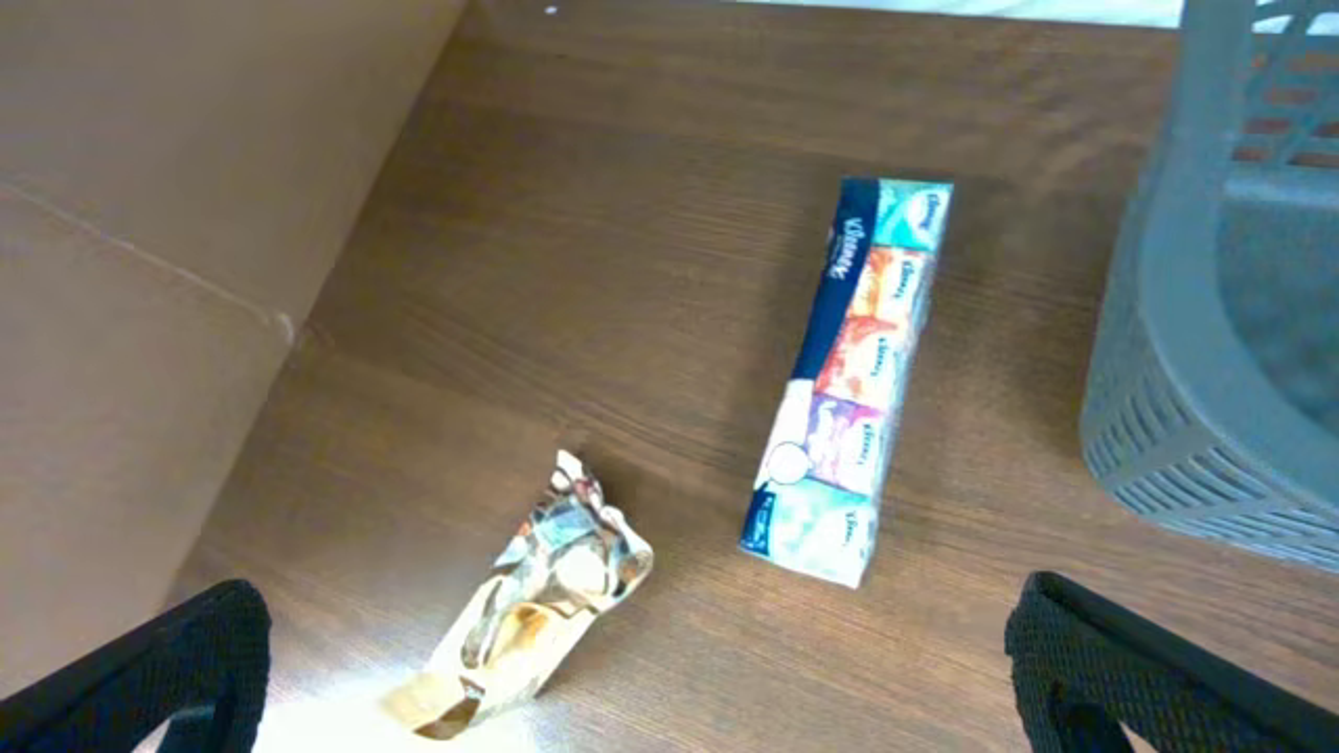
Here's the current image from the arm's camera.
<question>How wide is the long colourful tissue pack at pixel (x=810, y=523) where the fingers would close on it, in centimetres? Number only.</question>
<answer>6.9</answer>
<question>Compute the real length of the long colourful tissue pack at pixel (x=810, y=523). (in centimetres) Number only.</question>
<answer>26.6</answer>
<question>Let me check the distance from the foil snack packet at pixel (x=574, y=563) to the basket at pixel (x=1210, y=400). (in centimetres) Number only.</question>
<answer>36.1</answer>
